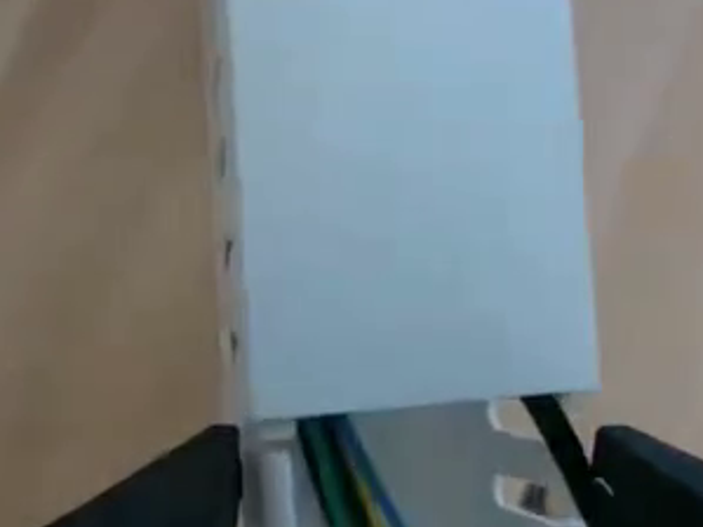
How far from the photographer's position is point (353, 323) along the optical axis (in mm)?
96

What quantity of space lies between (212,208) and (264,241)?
0.052 m

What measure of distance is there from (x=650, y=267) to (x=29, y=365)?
128mm

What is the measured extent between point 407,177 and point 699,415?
0.104 metres

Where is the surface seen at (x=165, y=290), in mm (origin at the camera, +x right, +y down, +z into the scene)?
(-35, 5, 141)

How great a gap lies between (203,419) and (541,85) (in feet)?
0.271

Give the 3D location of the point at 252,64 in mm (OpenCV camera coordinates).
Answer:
(-13, -25, 100)

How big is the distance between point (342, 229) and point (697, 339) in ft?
0.345

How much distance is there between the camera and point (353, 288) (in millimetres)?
97

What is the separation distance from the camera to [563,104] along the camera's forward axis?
0.106 metres

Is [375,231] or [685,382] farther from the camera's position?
[685,382]

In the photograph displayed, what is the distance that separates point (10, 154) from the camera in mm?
138

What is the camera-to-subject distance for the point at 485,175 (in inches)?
4.05

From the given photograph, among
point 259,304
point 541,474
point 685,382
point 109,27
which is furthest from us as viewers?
point 685,382

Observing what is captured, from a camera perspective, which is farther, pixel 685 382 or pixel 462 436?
pixel 685 382

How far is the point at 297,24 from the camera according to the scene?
0.102m

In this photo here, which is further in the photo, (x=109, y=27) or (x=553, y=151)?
(x=109, y=27)

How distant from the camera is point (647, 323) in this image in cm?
16.5

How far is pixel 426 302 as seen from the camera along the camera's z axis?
9.9 cm

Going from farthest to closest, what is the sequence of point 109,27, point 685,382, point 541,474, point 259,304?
point 685,382 → point 109,27 → point 541,474 → point 259,304

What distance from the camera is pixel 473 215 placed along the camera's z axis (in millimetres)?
102

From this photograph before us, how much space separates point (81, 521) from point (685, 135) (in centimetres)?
15.2

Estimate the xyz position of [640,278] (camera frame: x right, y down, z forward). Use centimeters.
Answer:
(6.2, 0.4, 16.6)
